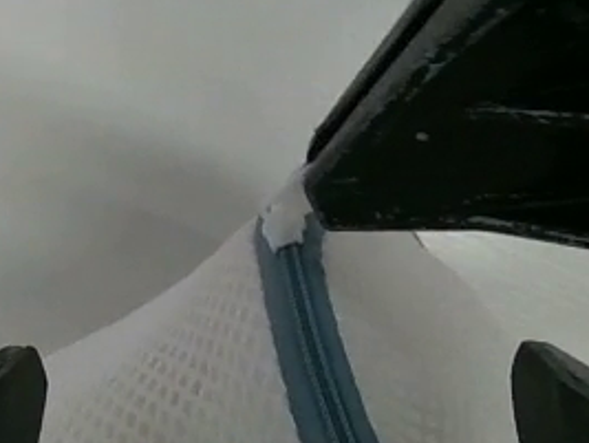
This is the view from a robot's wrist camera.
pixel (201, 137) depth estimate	12.4 in
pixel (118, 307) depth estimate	11.9 in
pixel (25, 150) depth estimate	12.2 in
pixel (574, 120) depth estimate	4.5 in
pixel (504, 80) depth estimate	4.5 in
